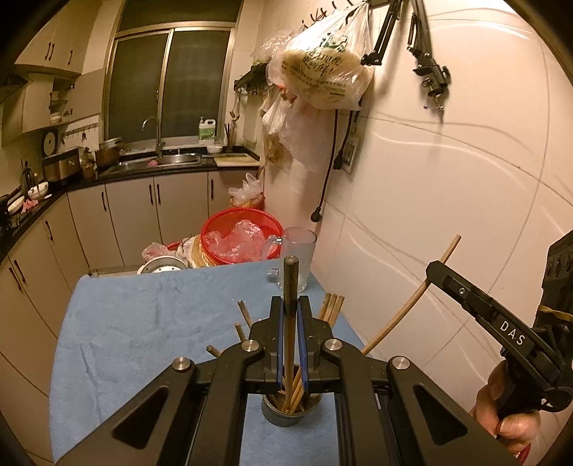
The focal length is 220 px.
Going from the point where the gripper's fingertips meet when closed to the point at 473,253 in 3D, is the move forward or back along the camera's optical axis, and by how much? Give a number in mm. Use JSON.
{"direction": "forward", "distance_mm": 149}

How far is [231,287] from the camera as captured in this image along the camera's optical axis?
1.736 ft

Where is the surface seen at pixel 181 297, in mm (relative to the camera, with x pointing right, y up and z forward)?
(-247, -123, 468)

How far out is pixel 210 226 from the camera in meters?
0.87

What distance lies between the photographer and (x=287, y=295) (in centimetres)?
11.5

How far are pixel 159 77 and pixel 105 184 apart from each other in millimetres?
1035

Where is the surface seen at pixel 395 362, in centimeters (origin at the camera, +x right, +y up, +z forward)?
(4.0, -4.2, 6.4)

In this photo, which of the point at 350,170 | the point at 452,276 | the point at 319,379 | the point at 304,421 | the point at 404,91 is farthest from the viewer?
the point at 350,170

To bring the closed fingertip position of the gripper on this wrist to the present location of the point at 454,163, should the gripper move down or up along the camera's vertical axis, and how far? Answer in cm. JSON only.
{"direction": "up", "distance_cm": 18.3}

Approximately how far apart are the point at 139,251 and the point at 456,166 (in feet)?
5.83

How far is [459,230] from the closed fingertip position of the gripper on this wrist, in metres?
0.36

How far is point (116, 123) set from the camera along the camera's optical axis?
1.25 metres

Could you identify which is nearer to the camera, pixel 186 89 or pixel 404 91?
pixel 404 91

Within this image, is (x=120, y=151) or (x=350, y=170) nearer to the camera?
(x=350, y=170)

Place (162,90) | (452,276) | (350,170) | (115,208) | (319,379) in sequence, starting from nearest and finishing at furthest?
(319,379) < (452,276) < (350,170) < (115,208) < (162,90)

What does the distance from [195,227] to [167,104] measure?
1.15 metres

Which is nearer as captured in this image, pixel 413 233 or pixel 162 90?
pixel 413 233

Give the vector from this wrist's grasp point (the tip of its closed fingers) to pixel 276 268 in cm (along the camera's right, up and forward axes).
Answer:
(-2.7, -3.0, 48.7)

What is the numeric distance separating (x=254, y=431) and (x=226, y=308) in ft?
0.91

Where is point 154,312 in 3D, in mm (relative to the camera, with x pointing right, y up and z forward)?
(-293, -150, 412)

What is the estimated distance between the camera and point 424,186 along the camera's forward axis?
0.37 metres

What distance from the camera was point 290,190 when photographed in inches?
38.12

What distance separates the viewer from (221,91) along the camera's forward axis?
1.50 m

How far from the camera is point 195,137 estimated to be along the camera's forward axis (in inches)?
64.42

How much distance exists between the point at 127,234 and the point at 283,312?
161.5 cm

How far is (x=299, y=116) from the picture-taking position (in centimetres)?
57.2

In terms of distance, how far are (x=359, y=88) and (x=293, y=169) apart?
538 millimetres
